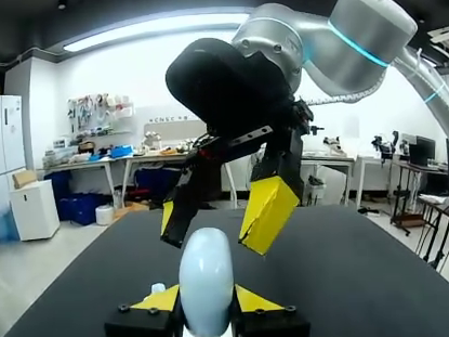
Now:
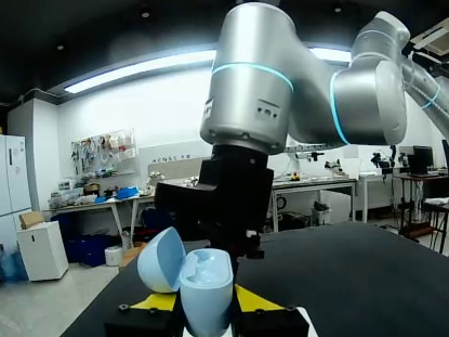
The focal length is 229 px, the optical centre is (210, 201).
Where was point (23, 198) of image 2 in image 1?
[17, 157]
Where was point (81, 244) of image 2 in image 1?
[73, 202]
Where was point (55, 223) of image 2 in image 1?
[48, 182]
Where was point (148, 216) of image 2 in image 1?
[141, 175]
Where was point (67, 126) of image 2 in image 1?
[65, 84]
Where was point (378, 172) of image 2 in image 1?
[377, 156]
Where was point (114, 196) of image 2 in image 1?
[108, 155]
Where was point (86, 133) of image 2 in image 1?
[83, 91]
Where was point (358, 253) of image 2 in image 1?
[338, 244]
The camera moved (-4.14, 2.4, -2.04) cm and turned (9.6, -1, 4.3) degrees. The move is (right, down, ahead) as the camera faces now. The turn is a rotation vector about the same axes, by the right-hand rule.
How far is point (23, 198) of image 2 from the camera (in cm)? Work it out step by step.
Match in image 1: (17, 157)
Lens distortion: too large to triangulate
Estimated depth ≈ 244.9 cm
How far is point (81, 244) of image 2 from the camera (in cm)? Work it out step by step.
Match in image 1: (73, 202)
Lens distortion: too large to triangulate
Estimated depth ≈ 244.9 cm
